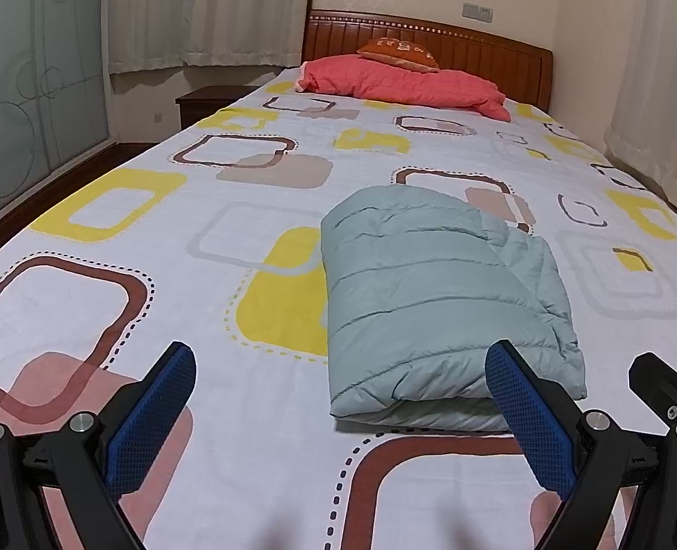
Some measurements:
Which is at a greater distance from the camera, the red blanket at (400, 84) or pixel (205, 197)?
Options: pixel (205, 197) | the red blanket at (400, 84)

the red blanket at (400, 84)

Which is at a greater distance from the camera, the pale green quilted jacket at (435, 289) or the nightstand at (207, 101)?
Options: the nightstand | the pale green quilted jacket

the nightstand

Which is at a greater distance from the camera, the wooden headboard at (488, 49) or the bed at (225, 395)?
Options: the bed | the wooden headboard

the wooden headboard

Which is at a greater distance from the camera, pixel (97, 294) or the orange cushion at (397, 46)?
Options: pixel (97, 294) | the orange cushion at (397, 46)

the orange cushion at (397, 46)

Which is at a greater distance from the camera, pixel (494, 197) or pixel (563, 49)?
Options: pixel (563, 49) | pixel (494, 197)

pixel (563, 49)

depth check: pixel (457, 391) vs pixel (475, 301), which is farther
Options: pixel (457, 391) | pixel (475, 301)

pixel (475, 301)

